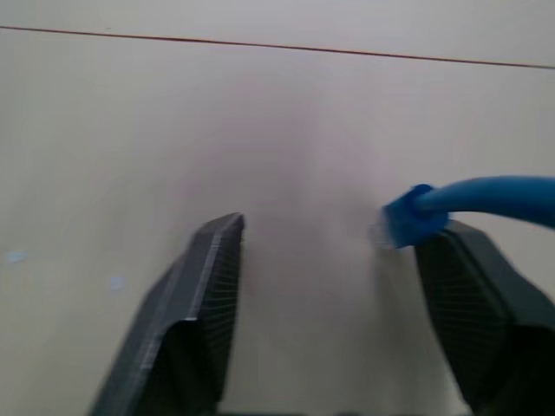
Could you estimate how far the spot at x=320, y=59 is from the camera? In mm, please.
It's roughly 137 millimeters from the lens.
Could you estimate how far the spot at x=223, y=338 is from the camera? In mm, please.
It's roughly 71 millimeters from the lens.
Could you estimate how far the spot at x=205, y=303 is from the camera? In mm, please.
It's roughly 63 millimeters from the lens.
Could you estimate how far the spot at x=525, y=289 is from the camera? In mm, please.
It's roughly 62 millimeters from the lens.
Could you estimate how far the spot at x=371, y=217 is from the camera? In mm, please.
It's roughly 108 millimeters from the lens.
